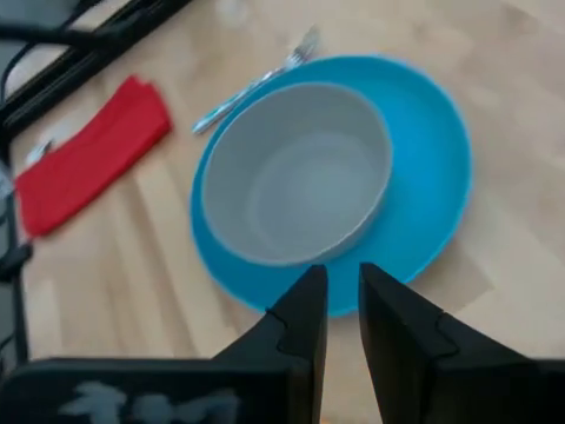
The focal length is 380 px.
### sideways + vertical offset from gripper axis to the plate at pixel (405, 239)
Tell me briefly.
Move the gripper 67 millimeters right and 67 millimeters down.

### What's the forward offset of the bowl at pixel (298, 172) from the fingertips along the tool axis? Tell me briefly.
Looks like 255 millimeters.

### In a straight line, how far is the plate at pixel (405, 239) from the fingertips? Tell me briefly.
198 millimeters in a straight line.

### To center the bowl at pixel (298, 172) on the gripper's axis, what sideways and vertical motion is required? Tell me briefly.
It's 17 millimeters left and 34 millimeters down.

